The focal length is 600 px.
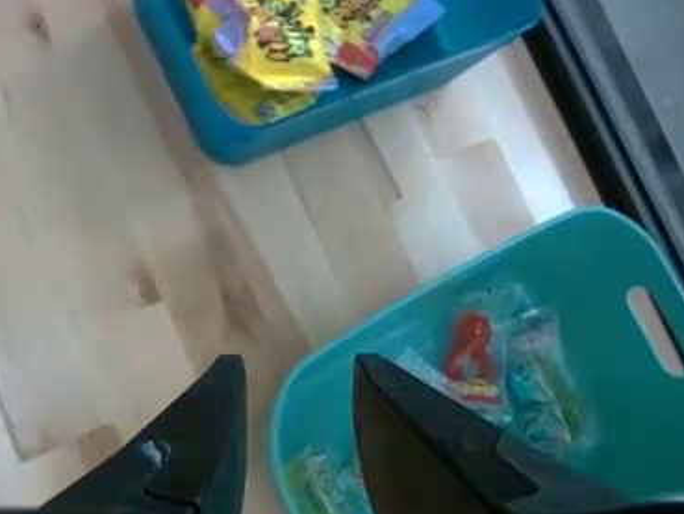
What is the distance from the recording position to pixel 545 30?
0.389 m

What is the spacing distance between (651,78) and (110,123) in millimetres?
1701

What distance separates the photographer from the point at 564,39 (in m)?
0.393

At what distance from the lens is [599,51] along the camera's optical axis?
64.93 inches

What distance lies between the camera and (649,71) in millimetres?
1691

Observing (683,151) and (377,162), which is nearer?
(377,162)

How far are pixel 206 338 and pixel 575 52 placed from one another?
11.11 inches

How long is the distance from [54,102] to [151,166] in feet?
0.187

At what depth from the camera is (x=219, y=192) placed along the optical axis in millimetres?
308

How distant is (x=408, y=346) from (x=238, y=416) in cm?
24.8

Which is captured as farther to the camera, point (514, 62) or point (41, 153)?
point (514, 62)

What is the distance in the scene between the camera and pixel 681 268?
0.382 metres

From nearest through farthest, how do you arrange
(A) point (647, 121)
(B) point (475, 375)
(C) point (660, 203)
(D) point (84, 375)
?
1. (D) point (84, 375)
2. (B) point (475, 375)
3. (C) point (660, 203)
4. (A) point (647, 121)

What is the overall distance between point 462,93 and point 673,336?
174 mm

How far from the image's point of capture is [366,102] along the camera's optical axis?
30.7 centimetres

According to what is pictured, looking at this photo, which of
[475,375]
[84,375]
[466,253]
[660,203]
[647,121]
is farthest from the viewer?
[647,121]

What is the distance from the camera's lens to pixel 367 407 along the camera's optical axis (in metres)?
0.098

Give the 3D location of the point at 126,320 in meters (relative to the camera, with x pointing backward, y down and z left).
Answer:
(-0.277, 0.030, 0.103)

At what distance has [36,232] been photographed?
0.270 metres

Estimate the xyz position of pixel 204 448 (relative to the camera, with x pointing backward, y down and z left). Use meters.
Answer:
(-0.067, 0.022, 0.016)

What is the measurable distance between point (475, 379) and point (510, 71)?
0.193 meters

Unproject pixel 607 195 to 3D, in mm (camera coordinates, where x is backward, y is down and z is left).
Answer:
(-395, -37, -159)

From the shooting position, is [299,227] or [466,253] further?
[466,253]
